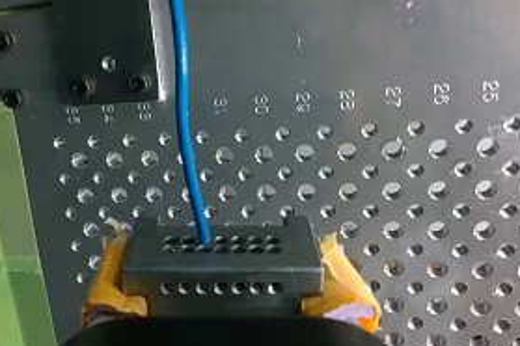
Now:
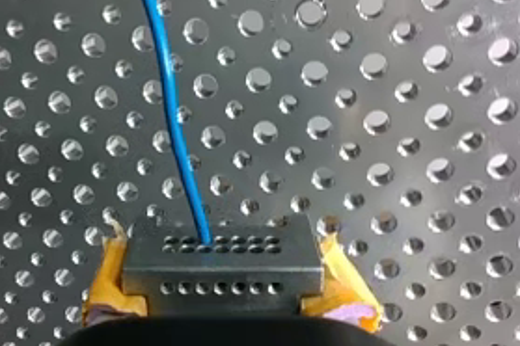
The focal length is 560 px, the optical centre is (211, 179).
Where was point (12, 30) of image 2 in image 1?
[162, 140]
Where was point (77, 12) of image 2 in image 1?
[216, 131]
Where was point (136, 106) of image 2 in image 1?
[251, 202]
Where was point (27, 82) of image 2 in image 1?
[167, 178]
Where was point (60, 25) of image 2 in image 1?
[201, 139]
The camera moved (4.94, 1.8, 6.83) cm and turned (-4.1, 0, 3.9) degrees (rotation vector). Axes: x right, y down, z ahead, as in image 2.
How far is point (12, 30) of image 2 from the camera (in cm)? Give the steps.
Match in image 1: (162, 140)
Lens distortion: small
With the camera's turn undone = (162, 140) rotated by (4.1, 0, -3.9) degrees = (158, 103)
Parallax in x = 158 - 12 = 146 px
Pixels from centre = 158 - 211 = -53 px
Depth = (focal length × move right - pixels from centre × move ahead) / parallax = (560 × 4.94 - (-53) × 6.83) / 146 = (2766.4 - (-361.99)) / 146 = 3128.39 / 146 = 21.4 cm
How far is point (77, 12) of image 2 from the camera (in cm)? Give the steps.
Match in image 1: (216, 131)
Lens distortion: small
With the camera's turn undone = (216, 131) rotated by (4.1, 0, -3.9) degrees = (211, 90)
Parallax in x = 211 - 77 = 134 px
Pixels from centre = 211 - 211 = 0 px
Depth = (focal length × move right - pixels from centre × move ahead) / parallax = (560 × 4.94 - 0 × 6.83) / 134 = (2766.4 - 0) / 134 = 2766.4 / 134 = 20.6 cm
